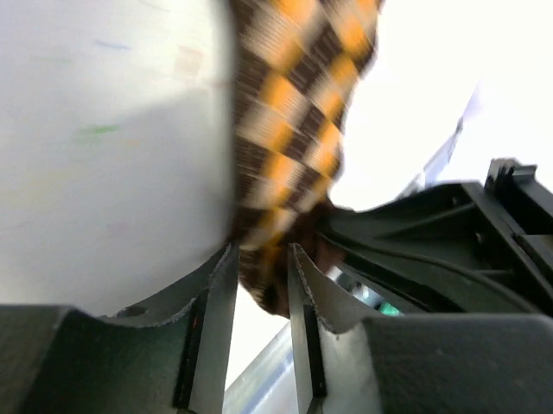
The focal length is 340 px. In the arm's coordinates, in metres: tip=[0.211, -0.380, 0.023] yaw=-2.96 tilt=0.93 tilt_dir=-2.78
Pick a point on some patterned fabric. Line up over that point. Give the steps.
Patterned fabric: pixel (306, 49)
Where the gripper would land: (249, 241)
Offset right in the image ≈ 0.031 m
Offset up in the image ≈ 0.076 m
Image right, in the arm's axes = (cos(yaw), sin(yaw)) = (cos(-2.96), sin(-2.96)) = (-0.984, -0.181)
Image up, in the arm's axes = (-sin(yaw), cos(yaw)) = (0.181, -0.984)
Move = offset right × image right + offset up × image up = 0.031 × (-0.984, -0.181) + 0.076 × (0.181, -0.984) = (-0.017, -0.080) m
Target = tip + move = (0.211, -0.380) + (-0.017, -0.080) = (0.194, -0.460) m
Distance to move = √((-0.017)² + (-0.080)²) = 0.082 m
Lined up already (within 0.02 m)? 0.082 ≥ 0.02, so no
